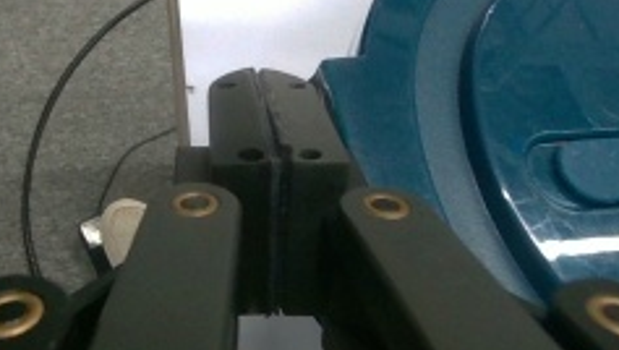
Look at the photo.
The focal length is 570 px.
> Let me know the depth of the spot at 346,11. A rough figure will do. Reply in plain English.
Along the camera's viewing axis, the spot at 346,11 is 193 mm out.
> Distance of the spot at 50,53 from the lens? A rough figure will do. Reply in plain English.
From where the picture was taken, the spot at 50,53 is about 939 mm away.
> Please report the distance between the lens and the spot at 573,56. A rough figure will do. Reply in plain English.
The estimated depth of the spot at 573,56 from the camera is 114 mm.
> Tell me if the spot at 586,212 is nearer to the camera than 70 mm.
No
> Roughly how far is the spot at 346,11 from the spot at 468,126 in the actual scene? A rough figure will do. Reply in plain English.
The vector from the spot at 346,11 to the spot at 468,126 has a length of 103 mm.
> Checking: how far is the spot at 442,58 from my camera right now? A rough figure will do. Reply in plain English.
The spot at 442,58 appears at a camera distance of 109 mm.
